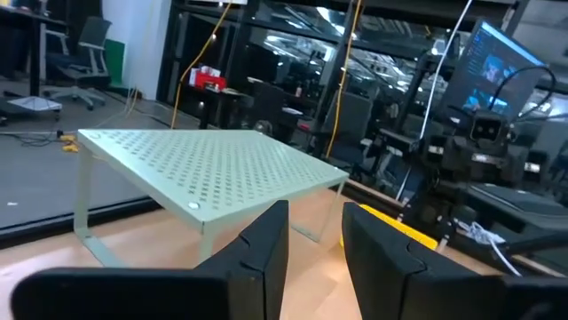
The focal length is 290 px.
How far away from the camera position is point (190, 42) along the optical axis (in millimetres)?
2334

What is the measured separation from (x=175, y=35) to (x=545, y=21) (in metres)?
2.641

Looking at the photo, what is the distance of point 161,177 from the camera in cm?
24.4

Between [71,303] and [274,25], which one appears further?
[274,25]

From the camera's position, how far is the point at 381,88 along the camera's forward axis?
223.0cm

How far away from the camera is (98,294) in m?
0.036

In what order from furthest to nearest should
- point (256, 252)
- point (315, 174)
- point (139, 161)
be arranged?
point (315, 174), point (139, 161), point (256, 252)

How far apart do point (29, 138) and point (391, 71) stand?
235.1 cm

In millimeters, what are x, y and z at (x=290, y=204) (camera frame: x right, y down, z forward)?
(8, 84, 569)

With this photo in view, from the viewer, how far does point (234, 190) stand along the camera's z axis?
0.255m

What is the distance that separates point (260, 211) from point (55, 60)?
1.535 metres

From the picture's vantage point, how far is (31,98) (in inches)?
50.37

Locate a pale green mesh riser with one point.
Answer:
(214,164)

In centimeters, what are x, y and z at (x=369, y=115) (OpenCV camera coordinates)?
(57.8, -32.8, 199.6)

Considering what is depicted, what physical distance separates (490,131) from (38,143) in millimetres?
1978

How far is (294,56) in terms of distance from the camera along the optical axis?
2.663m

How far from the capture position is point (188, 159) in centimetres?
29.7

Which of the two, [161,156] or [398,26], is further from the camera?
[398,26]
